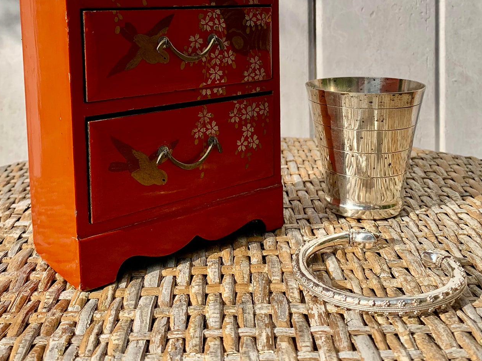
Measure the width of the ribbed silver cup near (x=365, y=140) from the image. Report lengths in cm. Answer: About 4.9 cm.
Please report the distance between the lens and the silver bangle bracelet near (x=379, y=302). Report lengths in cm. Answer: It's about 36.6 cm away.
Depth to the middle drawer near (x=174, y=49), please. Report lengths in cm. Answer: Approximately 40.7 cm.
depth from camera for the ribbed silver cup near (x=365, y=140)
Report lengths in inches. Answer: Roughly 18.3 in from the viewpoint.
